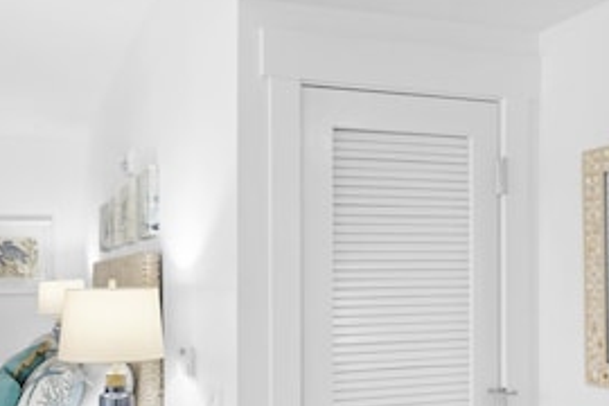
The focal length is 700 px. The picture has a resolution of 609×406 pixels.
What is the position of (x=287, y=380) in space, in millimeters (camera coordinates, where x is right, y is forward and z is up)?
(-52, 1969, -511)

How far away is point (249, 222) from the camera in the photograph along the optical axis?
1975 mm

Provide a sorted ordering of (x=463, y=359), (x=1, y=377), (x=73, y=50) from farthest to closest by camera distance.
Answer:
(x=73, y=50), (x=1, y=377), (x=463, y=359)

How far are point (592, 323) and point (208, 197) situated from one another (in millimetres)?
1217

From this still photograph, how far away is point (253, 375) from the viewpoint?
6.36ft

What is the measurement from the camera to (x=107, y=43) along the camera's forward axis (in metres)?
3.52

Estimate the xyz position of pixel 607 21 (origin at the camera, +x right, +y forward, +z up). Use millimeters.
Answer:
(868, 2256, 514)

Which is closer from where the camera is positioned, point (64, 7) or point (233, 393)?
point (233, 393)

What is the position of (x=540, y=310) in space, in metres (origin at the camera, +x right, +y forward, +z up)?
(0.77, 2.40, -0.36)

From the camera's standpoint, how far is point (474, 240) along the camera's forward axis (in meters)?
2.34

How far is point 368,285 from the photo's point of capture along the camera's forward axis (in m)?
2.16

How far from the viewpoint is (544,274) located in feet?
7.87

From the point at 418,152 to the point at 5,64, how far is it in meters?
2.55

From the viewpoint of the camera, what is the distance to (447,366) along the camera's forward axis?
7.45 feet

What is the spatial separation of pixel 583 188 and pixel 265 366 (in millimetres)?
1108

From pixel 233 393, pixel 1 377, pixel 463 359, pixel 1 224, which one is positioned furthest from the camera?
pixel 1 224

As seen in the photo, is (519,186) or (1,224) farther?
(1,224)

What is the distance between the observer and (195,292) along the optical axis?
2.34m

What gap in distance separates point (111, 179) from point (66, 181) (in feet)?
5.40

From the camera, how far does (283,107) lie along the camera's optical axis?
2.04 m

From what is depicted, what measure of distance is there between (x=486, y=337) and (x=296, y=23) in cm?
116

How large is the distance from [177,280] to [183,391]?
410mm

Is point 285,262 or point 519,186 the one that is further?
point 519,186
